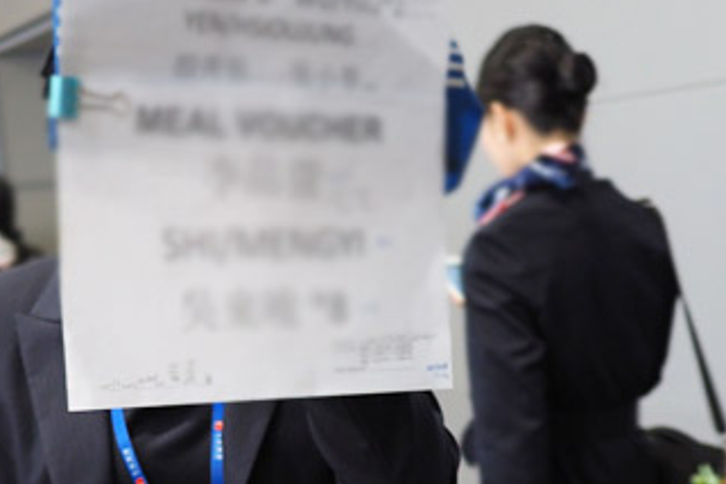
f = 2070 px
Question: whats closer to the camera the striped neck scarf at (534, 177) or the flight attendant in navy uniform at (566, 460)
Answer: The striped neck scarf

